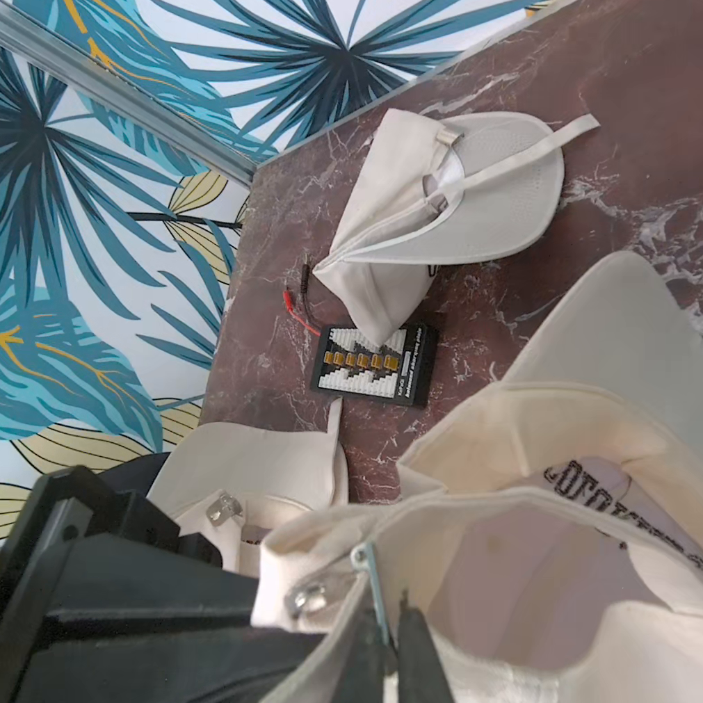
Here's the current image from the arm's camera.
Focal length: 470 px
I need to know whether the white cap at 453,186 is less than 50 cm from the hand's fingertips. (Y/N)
Y

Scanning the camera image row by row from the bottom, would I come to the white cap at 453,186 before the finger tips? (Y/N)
N

